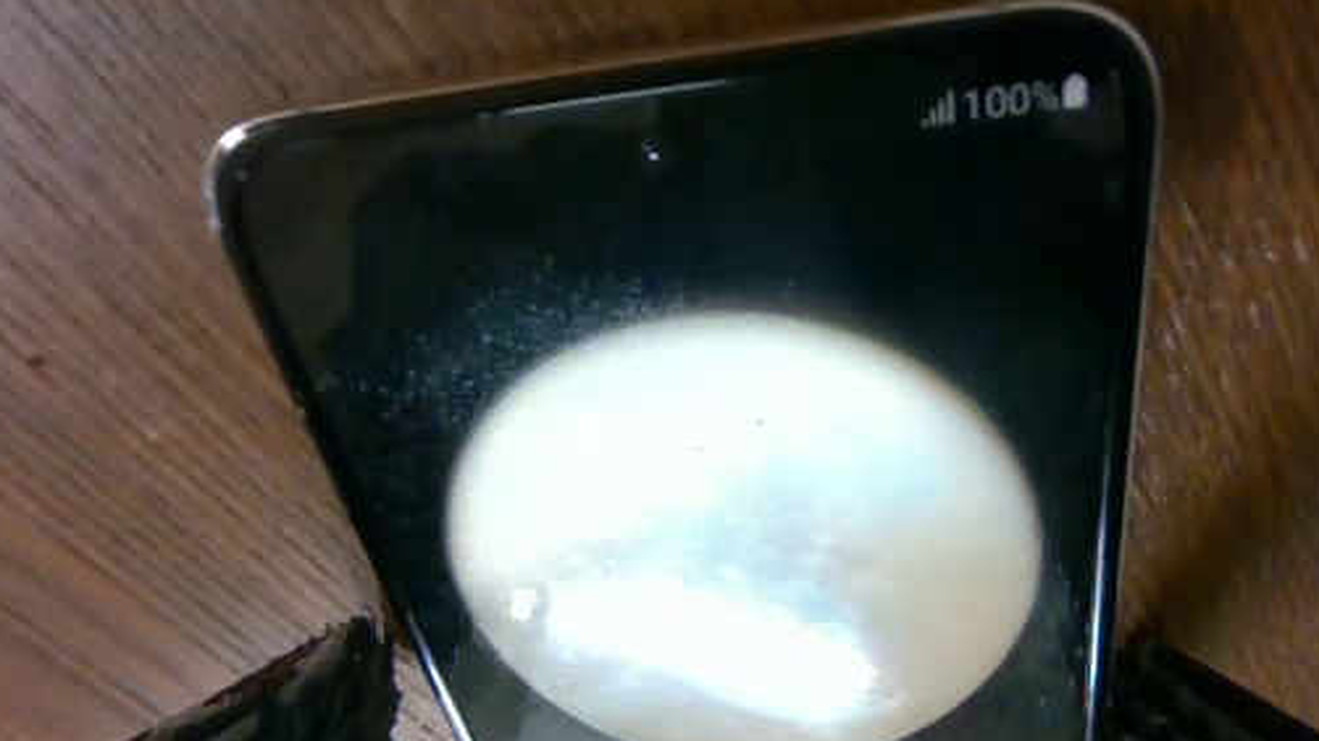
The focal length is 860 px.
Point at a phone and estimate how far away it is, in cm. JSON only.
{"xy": [710, 298], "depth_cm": 6.7}
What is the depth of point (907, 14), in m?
0.065
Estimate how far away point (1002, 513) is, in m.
0.076
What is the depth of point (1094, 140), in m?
0.061
